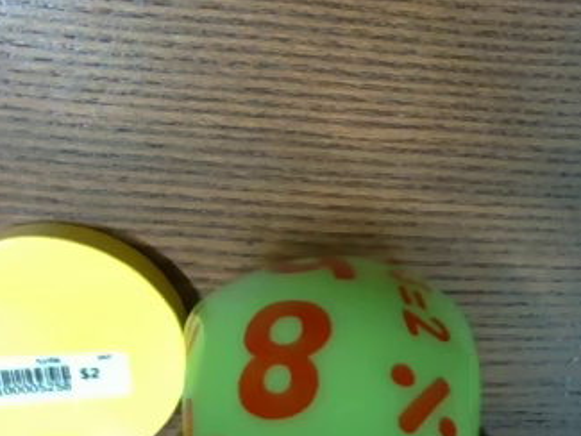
Query: Estimate the distance between the camera and pixel (245,122).
Result: 10.8 cm
Query: From the camera, how far is pixel (319,342)?
Result: 7.1 cm
Query: How far away does pixel (16,408) sit from the point where this was shot?
Result: 11.7 cm
